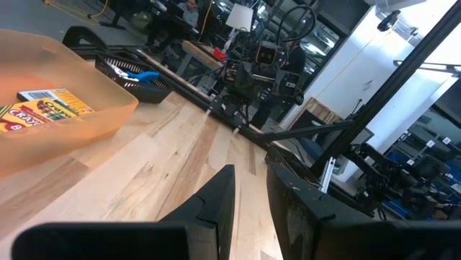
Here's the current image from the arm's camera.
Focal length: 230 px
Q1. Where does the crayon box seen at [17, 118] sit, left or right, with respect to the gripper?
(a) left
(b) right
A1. (a) left

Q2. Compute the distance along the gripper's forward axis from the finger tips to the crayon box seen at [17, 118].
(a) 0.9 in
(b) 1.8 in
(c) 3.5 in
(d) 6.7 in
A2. (d) 6.7 in

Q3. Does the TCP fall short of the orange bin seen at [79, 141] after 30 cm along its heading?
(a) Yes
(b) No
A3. (b) No

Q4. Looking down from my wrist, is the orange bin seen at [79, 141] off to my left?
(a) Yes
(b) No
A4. (a) Yes

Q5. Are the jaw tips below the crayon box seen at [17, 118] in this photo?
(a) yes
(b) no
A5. (a) yes

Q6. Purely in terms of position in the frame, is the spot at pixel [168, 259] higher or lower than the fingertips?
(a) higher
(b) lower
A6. (b) lower

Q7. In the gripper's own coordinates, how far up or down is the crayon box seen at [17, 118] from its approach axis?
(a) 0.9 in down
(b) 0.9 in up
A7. (a) 0.9 in down

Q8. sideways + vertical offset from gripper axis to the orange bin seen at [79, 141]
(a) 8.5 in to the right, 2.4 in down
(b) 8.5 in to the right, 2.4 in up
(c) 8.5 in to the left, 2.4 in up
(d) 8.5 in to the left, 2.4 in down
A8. (d) 8.5 in to the left, 2.4 in down

